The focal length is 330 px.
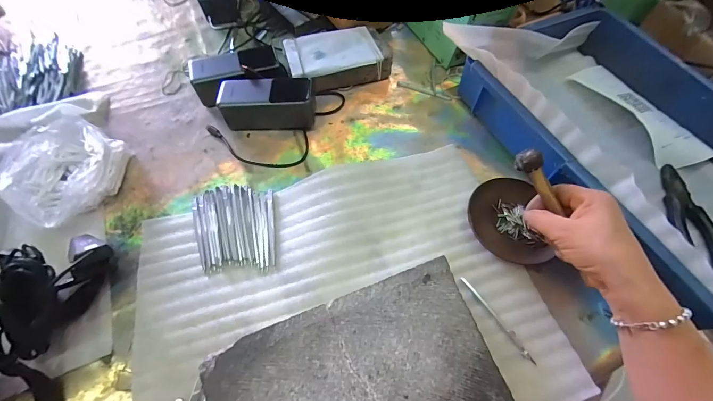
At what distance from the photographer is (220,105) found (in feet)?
1.473

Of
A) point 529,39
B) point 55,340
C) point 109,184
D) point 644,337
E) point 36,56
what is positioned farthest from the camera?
point 36,56

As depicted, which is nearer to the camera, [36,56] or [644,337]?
[644,337]

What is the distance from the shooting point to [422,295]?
0.316 m

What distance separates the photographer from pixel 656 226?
321 millimetres

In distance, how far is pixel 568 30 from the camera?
1.671 ft

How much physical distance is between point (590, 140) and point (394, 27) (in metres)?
0.392

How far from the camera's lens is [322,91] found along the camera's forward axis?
0.517 metres

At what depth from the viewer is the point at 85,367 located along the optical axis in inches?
13.16

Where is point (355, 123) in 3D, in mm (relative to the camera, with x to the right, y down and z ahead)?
(-2, -118, 496)

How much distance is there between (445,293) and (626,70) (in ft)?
1.708

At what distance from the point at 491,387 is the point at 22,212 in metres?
0.534

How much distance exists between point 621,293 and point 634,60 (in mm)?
442

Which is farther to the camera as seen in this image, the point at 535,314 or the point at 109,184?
the point at 109,184

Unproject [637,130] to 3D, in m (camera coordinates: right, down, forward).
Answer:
(0.406, -0.101, 0.469)

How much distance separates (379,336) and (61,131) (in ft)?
1.621

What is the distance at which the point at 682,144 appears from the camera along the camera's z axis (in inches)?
17.86

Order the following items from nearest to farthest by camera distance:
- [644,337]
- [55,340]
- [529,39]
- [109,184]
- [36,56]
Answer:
[644,337] → [55,340] → [109,184] → [529,39] → [36,56]

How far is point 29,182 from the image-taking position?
41.5 cm

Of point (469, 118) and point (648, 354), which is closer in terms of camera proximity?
point (648, 354)

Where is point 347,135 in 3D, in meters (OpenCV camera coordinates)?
(-0.014, -0.096, 0.483)

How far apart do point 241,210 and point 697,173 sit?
2.080 feet

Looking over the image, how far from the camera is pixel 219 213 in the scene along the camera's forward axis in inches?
16.09
